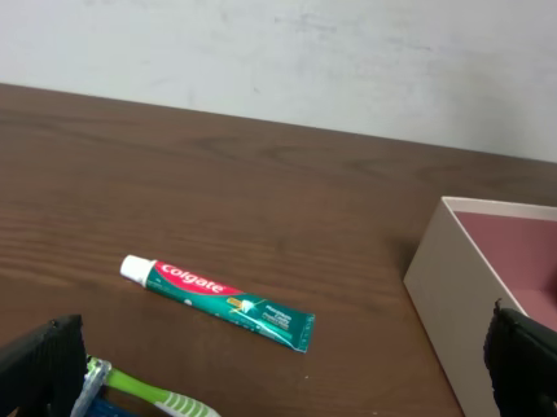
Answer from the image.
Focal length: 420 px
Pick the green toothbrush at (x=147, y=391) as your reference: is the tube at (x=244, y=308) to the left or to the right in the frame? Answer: right
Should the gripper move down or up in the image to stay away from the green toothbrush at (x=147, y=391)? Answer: up
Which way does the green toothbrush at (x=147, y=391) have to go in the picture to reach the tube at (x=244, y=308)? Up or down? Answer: up
